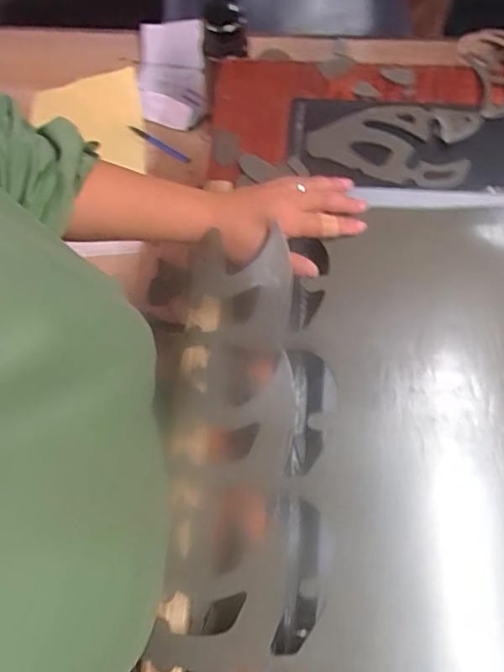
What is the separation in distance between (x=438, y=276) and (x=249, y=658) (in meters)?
0.358

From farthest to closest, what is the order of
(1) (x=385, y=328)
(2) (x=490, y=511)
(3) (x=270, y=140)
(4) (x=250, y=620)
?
(3) (x=270, y=140), (1) (x=385, y=328), (2) (x=490, y=511), (4) (x=250, y=620)

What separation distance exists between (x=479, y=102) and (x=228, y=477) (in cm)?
52.0

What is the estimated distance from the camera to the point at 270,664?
391 millimetres

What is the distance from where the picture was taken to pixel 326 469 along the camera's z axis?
1.472 feet

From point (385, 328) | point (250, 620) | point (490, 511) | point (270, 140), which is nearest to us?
point (250, 620)

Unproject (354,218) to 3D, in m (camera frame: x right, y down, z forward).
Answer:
(0.100, -0.115, 0.525)

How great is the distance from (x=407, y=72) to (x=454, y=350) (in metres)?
0.384

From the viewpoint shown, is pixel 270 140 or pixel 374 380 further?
pixel 270 140

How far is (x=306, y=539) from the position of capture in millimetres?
421

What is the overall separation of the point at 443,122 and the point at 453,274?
22.4cm

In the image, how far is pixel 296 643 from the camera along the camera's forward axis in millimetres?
397

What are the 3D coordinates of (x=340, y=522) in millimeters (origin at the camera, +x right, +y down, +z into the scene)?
(71, 149, 429)

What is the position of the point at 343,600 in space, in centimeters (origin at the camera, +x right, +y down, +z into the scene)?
(6.8, 19.8, 40.1)

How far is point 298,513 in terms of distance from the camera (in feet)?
1.413

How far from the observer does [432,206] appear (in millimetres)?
537

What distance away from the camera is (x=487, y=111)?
0.624 m

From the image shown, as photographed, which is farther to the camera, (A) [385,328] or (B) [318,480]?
(A) [385,328]

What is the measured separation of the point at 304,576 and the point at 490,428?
19.9 centimetres

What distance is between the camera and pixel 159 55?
103.9cm

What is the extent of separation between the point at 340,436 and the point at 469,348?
0.458ft

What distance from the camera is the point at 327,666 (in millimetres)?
390

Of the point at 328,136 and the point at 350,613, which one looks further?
the point at 328,136
